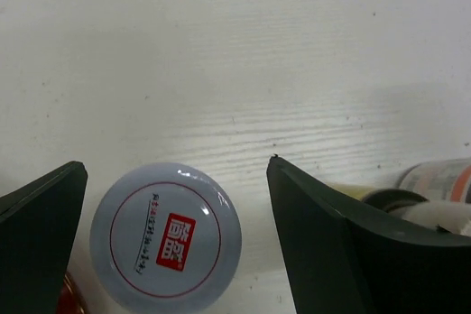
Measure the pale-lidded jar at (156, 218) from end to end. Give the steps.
Real span ≈ 6.0 cm
Edges: (136, 168), (193, 312)
Span in pixels = √((193 - 136)² + (312 - 168)²) = 155 px
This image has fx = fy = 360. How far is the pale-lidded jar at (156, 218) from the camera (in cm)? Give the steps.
Depth = focal length · real span / span in pixels = 360 · 6.0 / 155 = 13.9 cm
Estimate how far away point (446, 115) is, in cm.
24.0
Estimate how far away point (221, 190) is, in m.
0.145
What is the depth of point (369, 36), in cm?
25.2
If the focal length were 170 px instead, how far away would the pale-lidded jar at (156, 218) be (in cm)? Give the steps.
Depth = focal length · real span / span in pixels = 170 · 6.0 / 155 = 6.6 cm
